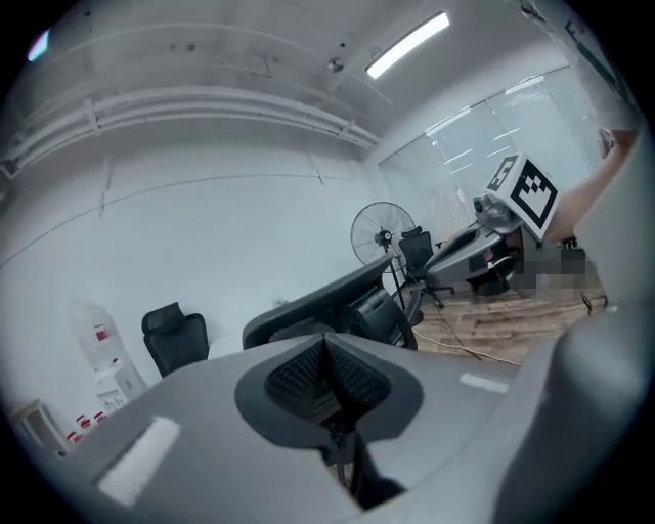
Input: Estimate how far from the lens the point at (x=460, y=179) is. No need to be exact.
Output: I'd say 1.8 metres.
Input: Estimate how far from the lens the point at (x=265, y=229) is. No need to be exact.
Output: I'd say 1.5 metres.
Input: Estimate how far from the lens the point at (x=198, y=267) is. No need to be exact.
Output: I'd say 1.0 metres.
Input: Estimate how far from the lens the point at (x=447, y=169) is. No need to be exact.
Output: I'd say 1.9 metres.
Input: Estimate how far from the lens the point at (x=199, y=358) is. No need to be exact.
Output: I'd say 0.8 metres.
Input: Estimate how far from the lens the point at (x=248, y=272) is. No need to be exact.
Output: I'd say 1.3 metres.
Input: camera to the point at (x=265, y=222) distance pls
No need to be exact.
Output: Its depth is about 1.5 metres.
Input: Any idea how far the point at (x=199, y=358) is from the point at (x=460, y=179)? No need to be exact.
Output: Approximately 3.8 metres.
